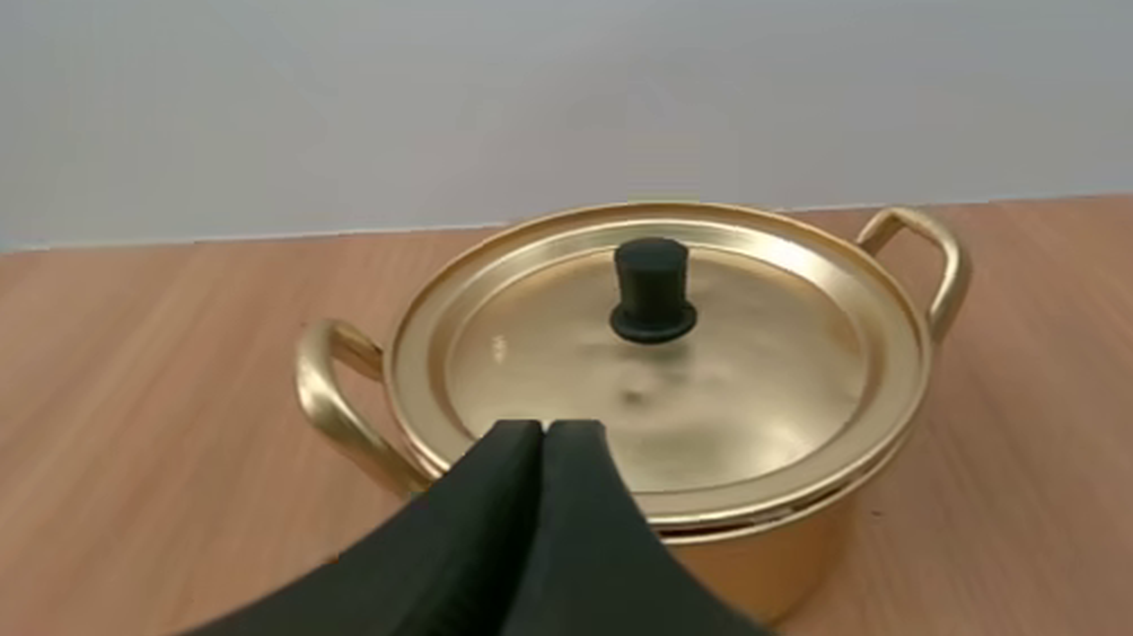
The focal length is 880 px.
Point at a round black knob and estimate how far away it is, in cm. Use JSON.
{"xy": [655, 312], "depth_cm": 26.9}
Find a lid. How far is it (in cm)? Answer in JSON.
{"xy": [745, 352], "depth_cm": 26.4}
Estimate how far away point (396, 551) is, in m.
0.080
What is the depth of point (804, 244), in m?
0.321
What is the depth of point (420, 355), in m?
0.269
